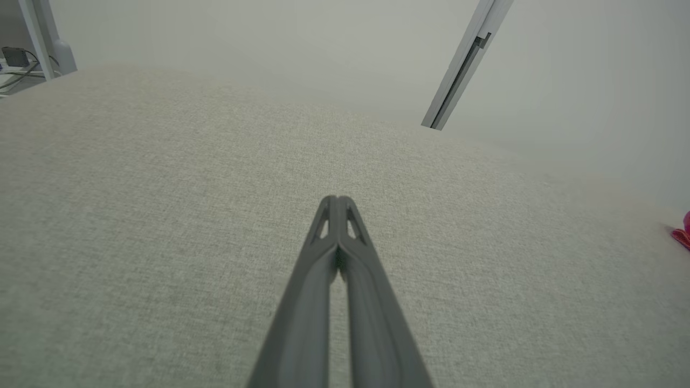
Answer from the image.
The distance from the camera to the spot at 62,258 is 14 cm.
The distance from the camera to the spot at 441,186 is 28 cm.
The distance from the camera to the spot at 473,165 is 34 cm.
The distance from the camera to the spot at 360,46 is 62 cm.
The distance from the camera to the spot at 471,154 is 37 cm.
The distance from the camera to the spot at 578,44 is 58 cm.
